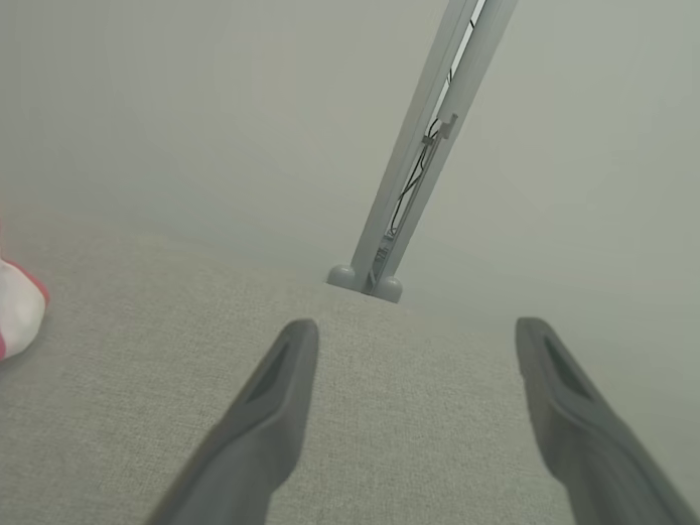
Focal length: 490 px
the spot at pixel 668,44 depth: 0.59 metres
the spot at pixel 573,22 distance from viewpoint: 0.59 metres
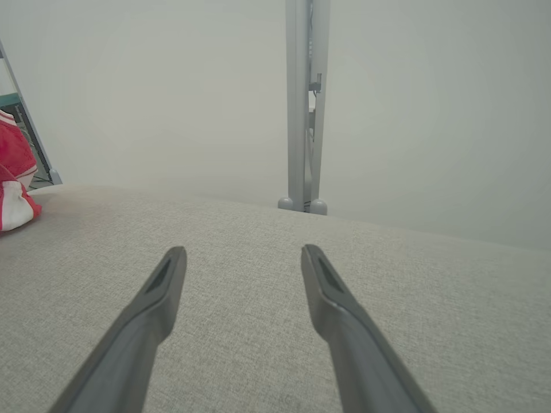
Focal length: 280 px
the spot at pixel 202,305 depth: 0.20 metres
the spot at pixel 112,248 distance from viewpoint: 0.28 metres
